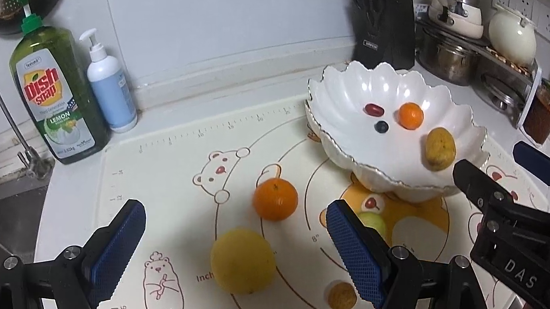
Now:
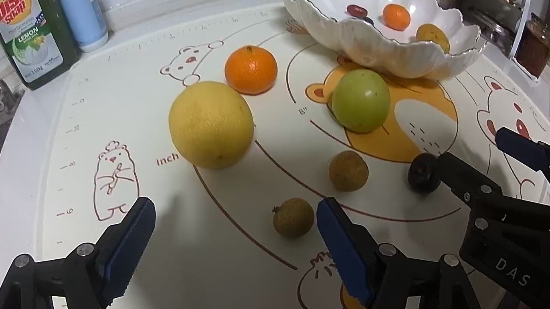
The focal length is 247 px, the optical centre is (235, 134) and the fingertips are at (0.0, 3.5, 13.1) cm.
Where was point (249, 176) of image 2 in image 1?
[269, 297]
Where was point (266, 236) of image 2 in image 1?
out of view
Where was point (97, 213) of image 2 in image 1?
out of view
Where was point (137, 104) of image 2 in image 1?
[174, 216]
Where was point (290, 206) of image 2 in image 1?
out of view
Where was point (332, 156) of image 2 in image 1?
[334, 281]
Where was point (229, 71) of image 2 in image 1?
[257, 203]
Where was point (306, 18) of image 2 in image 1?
[325, 144]
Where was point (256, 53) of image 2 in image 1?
[281, 190]
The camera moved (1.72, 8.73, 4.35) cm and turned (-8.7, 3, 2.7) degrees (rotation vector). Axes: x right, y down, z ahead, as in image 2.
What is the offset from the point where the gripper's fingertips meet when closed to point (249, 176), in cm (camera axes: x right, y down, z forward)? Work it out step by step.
In image 1: (269, 297)
Lens distortion: too large to triangulate
Depth ≈ 16.5 cm
Right of the camera = (x - centre x) · depth / focal length = (249 - 235) · 16.5 / 247 = 0.9 cm
Down from the camera = (y - centre y) · depth / focal length = (176 - 134) · 16.5 / 247 = 2.8 cm
Offset = (right, down, depth) - fingertips = (0.9, 2.8, 16.5) - (0.0, 3.5, 13.1) = (0.9, -0.7, 3.4) cm
Between the fingers? no
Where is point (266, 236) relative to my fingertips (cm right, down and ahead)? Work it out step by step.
In image 1: out of view, so can't triangulate
Depth ≈ 13.6 cm
Right of the camera ≈ 1.8 cm
Down from the camera ≈ 6.0 cm
Offset = (right, down, depth) - fingertips = (1.8, 6.0, 13.6) - (0.0, 3.5, 13.1) = (1.8, 2.5, 0.5) cm
Between the fingers? no
